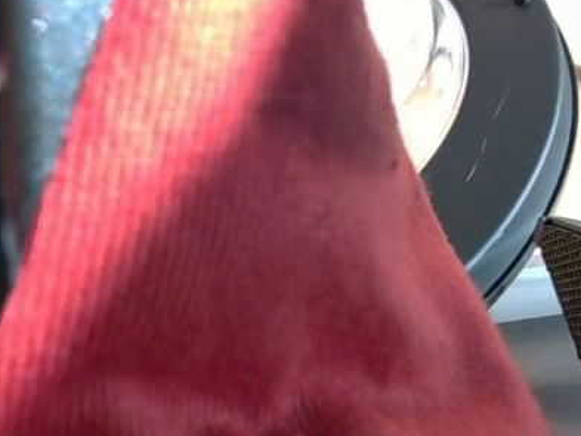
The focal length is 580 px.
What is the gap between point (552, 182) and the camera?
294mm

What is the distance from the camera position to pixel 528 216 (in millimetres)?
288

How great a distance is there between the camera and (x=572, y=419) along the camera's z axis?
0.258m

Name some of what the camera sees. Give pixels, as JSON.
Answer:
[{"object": "red cloth", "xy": [253, 317]}]

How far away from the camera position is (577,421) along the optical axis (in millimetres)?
256

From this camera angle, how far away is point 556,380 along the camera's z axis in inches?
10.89

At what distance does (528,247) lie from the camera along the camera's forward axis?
0.961 feet

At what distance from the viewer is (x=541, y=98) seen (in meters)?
0.312
